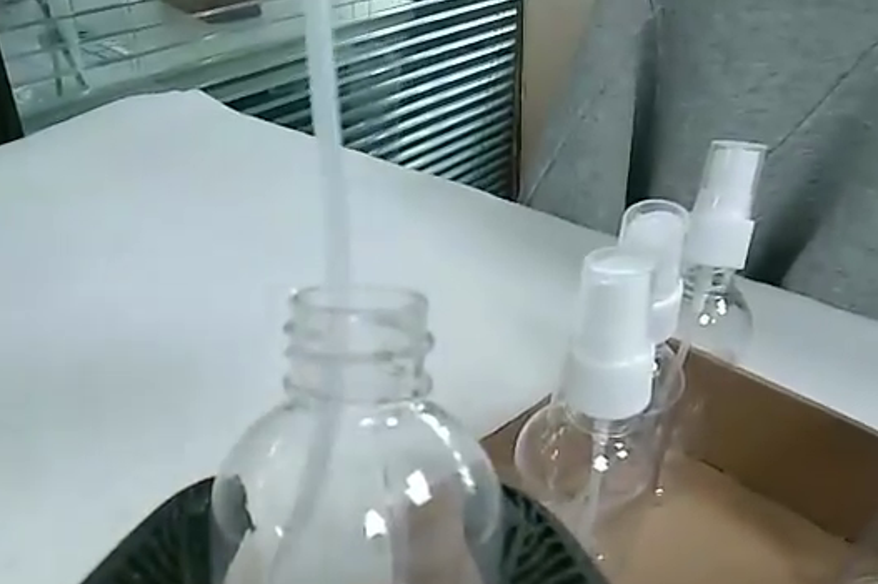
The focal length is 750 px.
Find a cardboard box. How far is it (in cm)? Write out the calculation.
Position in the image: (728, 581)
Edges: (622, 572), (840, 572)
Span in the image = 840 - 622 = 218 px
Actual span ≈ 8.6 cm
Depth = focal length * actual span / span in the image = 750 * 8.6 / 218 = 29.6 cm
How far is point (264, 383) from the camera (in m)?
0.41
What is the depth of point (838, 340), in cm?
44.2
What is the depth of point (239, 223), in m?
0.56
